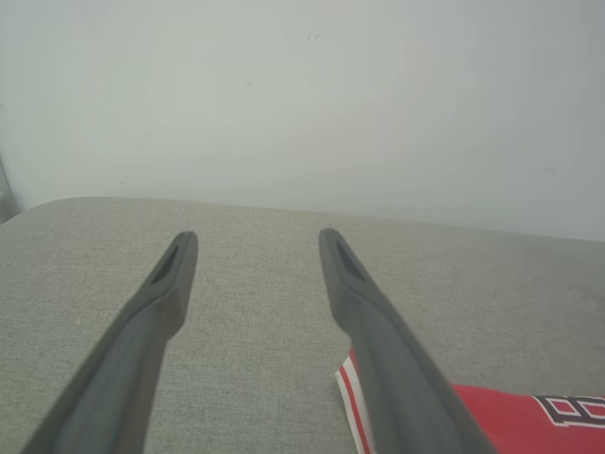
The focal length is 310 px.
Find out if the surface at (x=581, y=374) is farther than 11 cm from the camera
Yes.

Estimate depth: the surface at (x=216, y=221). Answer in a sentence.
In this image, the depth of the surface at (x=216, y=221) is roughly 41.5 cm.

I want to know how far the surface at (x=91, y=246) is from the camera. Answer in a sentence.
The z-distance from the camera to the surface at (x=91, y=246) is 32.3 cm.

